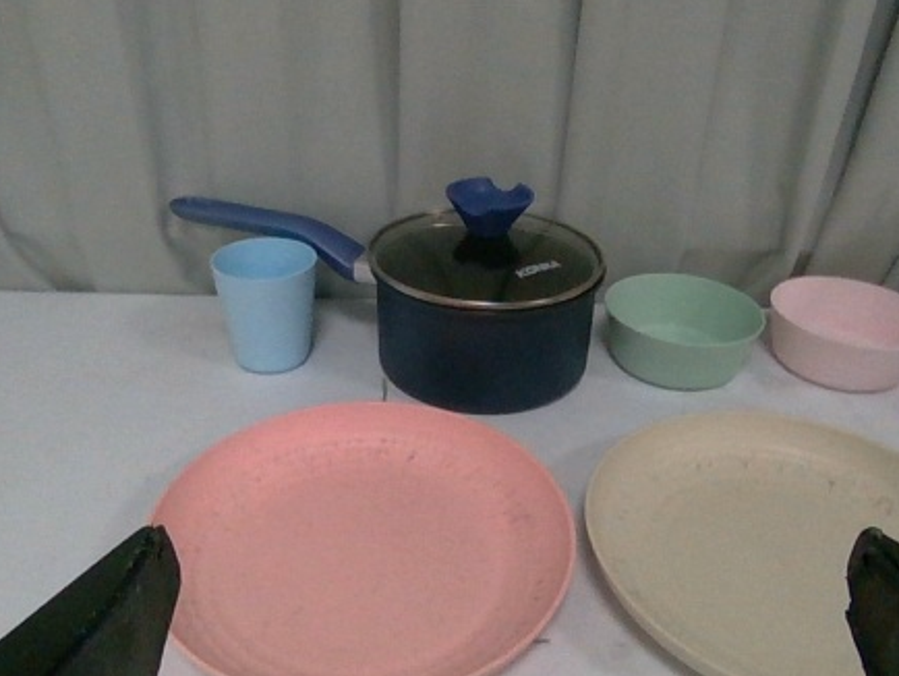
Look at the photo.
Question: right of the claw: the beige plate @ <804, 558>? (yes/no)
Answer: yes

Question: What's the horizontal offset of the pink plate @ <363, 554> from the tool tip in this view (mm)? Reply in plain English.
Answer: Centering the tool tip on the pink plate @ <363, 554> calls for a sideways translation of 40 millimetres left.

Question: How much farther forward along the approach axis is the beige plate @ <804, 558> than the fingertips (mm)? Reply in plain English.
Answer: Ignoring sideways offset, the beige plate @ <804, 558> is ahead of the fingertips along the gripper's axis by 261 millimetres.

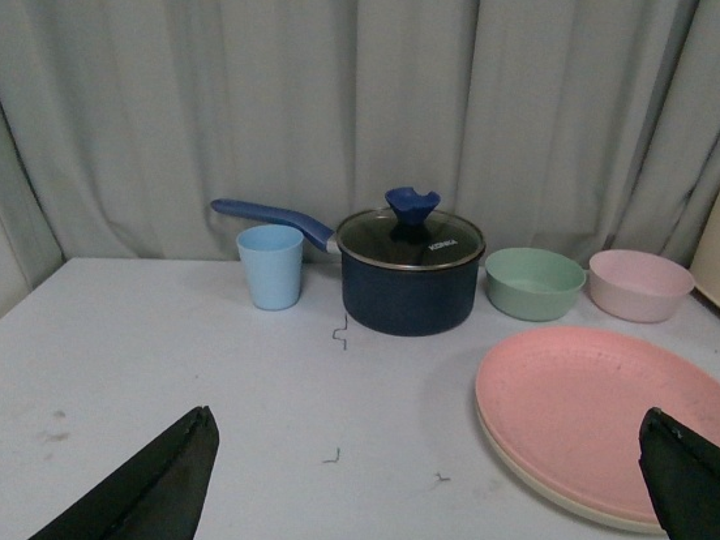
Question: right of the claw: the pink plate @ <612, 406>? (yes/no)
Answer: yes

Question: How much farther forward along the approach axis is the pink plate @ <612, 406> than the fingertips (mm)? Reply in plain English.
Answer: Ignoring sideways offset, the pink plate @ <612, 406> is ahead of the fingertips along the gripper's axis by 286 millimetres.

